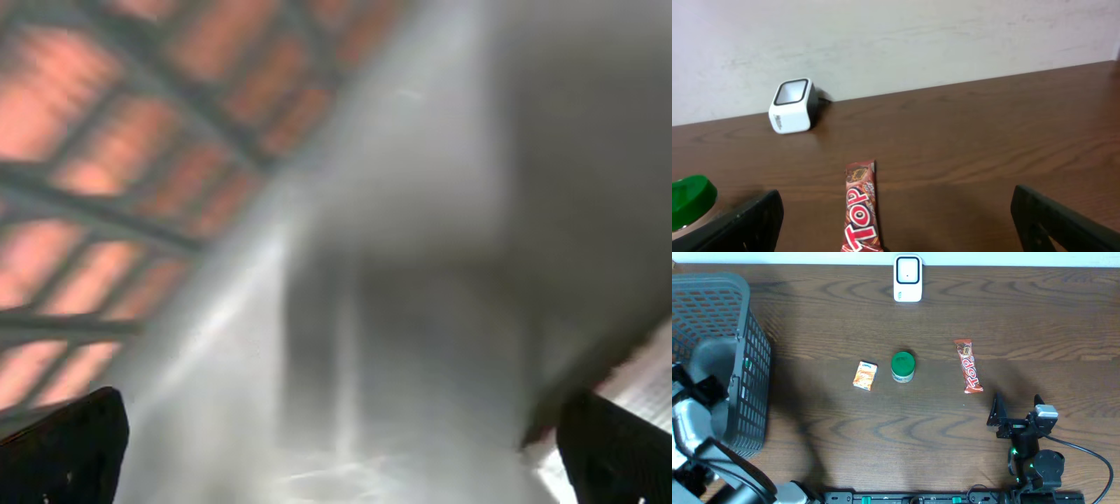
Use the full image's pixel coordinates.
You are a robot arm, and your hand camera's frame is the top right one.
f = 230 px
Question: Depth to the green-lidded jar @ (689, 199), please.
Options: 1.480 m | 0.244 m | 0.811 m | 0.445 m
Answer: 0.244 m

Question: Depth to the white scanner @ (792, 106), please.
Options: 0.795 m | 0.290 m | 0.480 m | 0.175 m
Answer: 0.480 m

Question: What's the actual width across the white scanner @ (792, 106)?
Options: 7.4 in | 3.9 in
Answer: 3.9 in

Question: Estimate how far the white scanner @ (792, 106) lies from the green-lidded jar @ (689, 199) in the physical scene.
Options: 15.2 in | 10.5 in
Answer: 10.5 in

